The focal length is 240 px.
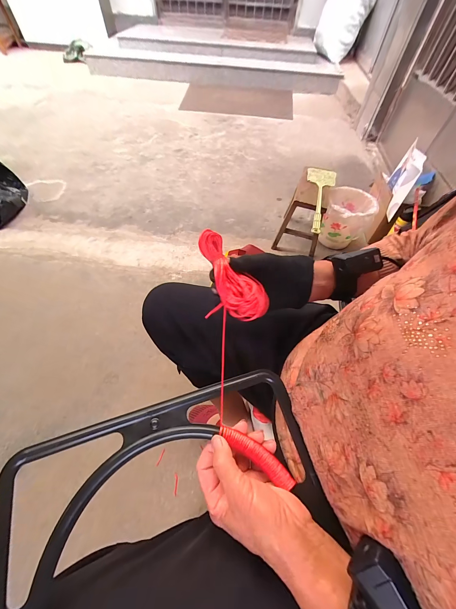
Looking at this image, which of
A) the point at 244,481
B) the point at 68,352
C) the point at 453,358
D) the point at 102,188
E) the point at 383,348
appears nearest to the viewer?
the point at 453,358

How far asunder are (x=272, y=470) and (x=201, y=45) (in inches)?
114.28

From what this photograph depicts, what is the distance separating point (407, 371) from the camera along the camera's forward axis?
0.599 ft

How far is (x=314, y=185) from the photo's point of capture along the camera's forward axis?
1052mm

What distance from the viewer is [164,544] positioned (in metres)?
0.29

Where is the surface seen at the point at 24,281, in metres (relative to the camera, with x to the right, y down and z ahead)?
(-0.848, -0.096, 1.010)

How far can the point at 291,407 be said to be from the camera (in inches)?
11.69

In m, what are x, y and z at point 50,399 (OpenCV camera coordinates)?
(-0.589, 0.317, 0.807)

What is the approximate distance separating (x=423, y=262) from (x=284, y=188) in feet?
4.77

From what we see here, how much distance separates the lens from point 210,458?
0.902 feet

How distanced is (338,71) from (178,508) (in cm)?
280.1

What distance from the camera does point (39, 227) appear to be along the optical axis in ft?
4.25

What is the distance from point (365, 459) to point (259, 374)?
0.14 metres

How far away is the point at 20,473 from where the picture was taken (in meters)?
0.64

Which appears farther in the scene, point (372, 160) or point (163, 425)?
point (372, 160)

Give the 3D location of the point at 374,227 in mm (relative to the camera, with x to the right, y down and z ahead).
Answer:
(711, -372, 1177)

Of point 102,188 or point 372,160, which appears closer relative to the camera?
point 102,188

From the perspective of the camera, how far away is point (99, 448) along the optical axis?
74.1cm

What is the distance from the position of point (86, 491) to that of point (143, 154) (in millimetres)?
2037

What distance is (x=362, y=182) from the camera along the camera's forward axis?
164.4 cm

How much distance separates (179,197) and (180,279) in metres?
0.62

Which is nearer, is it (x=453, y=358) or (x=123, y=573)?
(x=453, y=358)

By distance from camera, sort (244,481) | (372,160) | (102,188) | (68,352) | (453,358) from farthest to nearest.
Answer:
1. (372,160)
2. (102,188)
3. (68,352)
4. (244,481)
5. (453,358)
